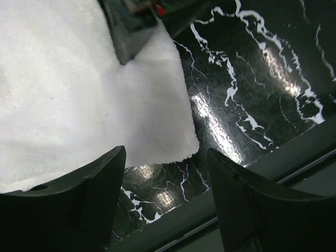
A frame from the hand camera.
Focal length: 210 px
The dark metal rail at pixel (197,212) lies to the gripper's right.
